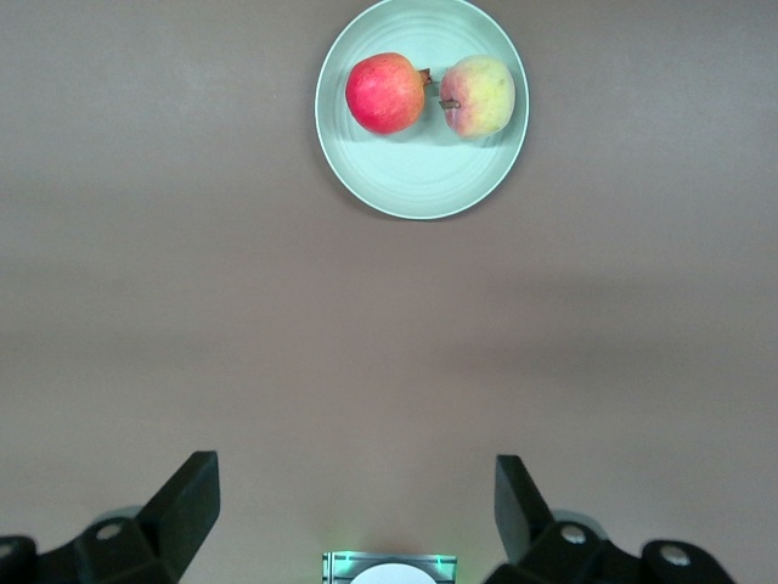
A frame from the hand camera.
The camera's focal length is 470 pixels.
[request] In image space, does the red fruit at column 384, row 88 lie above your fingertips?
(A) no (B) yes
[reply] (B) yes
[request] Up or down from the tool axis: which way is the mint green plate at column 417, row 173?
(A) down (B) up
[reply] (B) up
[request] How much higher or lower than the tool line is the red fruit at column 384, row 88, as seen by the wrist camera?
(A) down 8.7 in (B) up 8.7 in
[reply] (B) up 8.7 in
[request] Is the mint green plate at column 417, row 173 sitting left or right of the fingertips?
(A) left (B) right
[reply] (B) right
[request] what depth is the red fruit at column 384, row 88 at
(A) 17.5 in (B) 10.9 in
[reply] (A) 17.5 in
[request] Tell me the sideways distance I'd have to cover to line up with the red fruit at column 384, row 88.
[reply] Right 0.3 in
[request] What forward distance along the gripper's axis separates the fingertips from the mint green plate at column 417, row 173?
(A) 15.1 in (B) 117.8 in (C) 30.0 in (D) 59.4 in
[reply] (A) 15.1 in
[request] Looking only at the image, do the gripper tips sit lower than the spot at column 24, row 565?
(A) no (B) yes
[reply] (A) no
